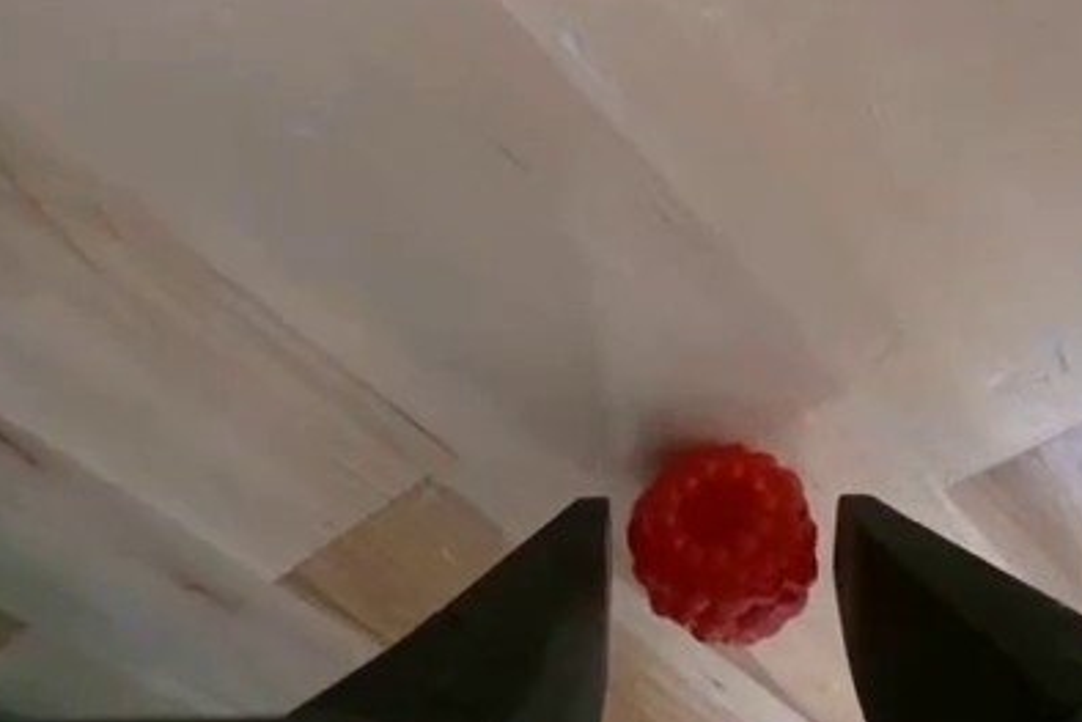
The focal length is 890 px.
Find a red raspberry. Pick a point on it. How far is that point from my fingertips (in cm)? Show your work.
Where the fingertips would meet: at (736, 532), depth ≈ 10.9 cm
Red raspberry: at (723, 539), depth ≈ 10.7 cm
Forward = object depth − fingertip depth = 10.7 − 10.9 = -0.2 cm
Right of the fingertips ≈ -0.2 cm
Down from the fingertips ≈ 0.1 cm
Straight-line distance = √(forward² + right² + down²) = √((-0.2)² + (-0.2)² + 0.1²) = 0.3 cm
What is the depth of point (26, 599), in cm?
14.1
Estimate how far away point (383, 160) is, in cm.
9.1
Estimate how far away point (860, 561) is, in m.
0.09
